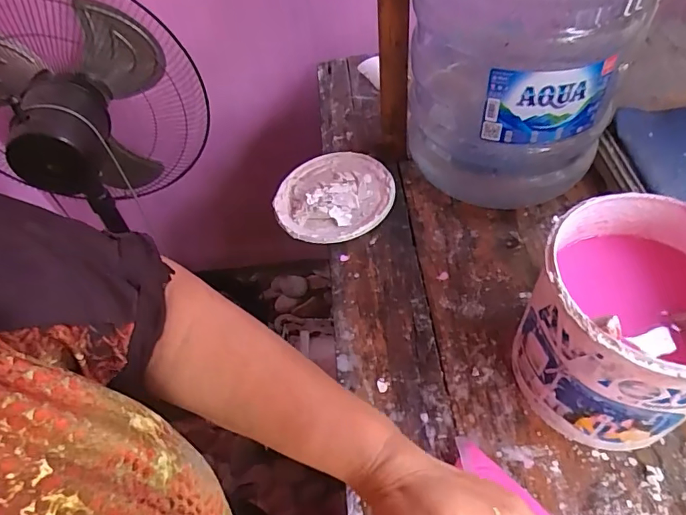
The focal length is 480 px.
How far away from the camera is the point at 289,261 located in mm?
1445

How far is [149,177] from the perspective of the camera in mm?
965

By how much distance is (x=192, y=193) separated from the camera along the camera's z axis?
4.403ft

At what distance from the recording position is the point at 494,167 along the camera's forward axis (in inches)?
23.32

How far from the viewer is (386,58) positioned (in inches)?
24.95

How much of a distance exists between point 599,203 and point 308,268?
3.483ft

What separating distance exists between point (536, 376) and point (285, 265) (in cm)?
104.9

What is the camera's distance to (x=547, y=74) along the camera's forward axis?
0.488 metres

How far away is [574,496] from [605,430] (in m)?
0.069

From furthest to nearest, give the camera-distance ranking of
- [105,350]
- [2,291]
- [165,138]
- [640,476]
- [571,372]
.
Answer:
[165,138] > [640,476] > [571,372] > [105,350] > [2,291]

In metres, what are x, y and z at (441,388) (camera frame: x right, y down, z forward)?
(0.108, 0.141, 0.528)

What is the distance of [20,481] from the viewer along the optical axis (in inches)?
7.61

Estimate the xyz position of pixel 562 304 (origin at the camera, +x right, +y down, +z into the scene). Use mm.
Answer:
(175, 37, 382)

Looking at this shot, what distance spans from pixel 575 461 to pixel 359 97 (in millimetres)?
642

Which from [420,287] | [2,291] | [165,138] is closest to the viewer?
[2,291]

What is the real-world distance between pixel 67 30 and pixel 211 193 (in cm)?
64.6

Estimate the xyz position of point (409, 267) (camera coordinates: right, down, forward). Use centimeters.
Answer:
(8.7, 1.3, 63.2)

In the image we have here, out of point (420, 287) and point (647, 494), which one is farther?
point (420, 287)

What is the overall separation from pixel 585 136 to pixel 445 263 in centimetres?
22.7

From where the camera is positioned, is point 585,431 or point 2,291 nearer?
point 2,291

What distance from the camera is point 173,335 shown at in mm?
333

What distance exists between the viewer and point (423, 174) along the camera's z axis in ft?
2.348
